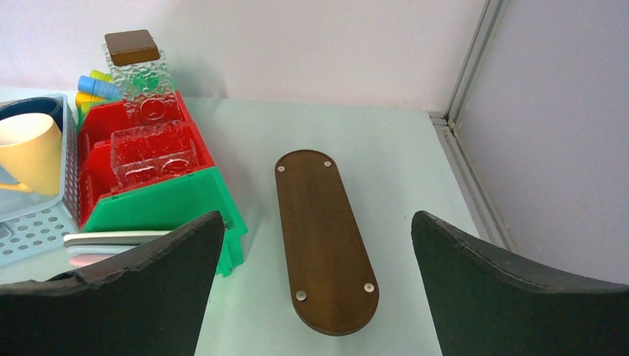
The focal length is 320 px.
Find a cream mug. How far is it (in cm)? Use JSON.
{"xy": [29, 130], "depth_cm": 45.2}
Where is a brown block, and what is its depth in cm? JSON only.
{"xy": [132, 46], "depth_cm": 44.9}
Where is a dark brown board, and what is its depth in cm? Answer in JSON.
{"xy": [331, 272], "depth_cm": 39.0}
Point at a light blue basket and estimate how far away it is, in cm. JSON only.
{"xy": [38, 216], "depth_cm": 37.6}
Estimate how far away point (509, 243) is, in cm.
50.0
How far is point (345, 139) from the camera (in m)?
0.621
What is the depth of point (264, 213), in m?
0.480
